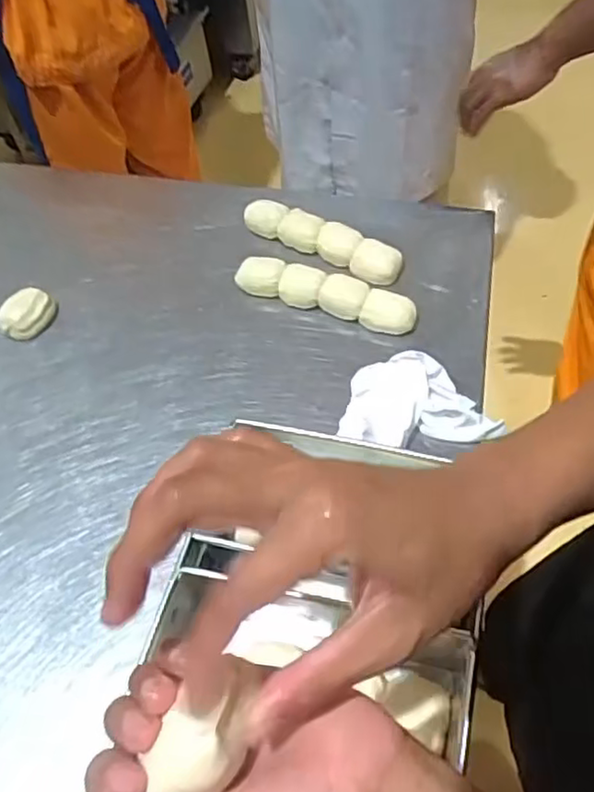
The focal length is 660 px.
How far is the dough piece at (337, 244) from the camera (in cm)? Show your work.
Endpoints: (318, 234), (353, 253)
Real span ≈ 4.5 cm
Span in the image = √((353 − 318)² + (253 − 234)²) = 40 px
Depth = focal length × real span / span in the image = 660 × 4.5 / 40 = 74.2 cm
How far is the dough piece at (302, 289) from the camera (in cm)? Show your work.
Endpoints: (306, 265), (293, 307)
Real span ≈ 4.7 cm
Span in the image = √((306 − 293)² + (307 − 265)²) = 44 px
Depth = focal length × real span / span in the image = 660 × 4.7 / 44 = 70.5 cm
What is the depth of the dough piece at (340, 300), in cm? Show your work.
Endpoints: (320, 287), (362, 305)
Real span ≈ 4.9 cm
Span in the image = √((362 − 320)² + (305 − 287)²) = 46 px
Depth = focal length × real span / span in the image = 660 × 4.9 / 46 = 70.3 cm
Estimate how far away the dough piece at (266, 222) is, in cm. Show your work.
Endpoints: (244, 208), (280, 224)
Real span ≈ 4.5 cm
Span in the image = √((280 − 244)² + (224 − 208)²) = 39 px
Depth = focal length × real span / span in the image = 660 × 4.5 / 39 = 76.2 cm
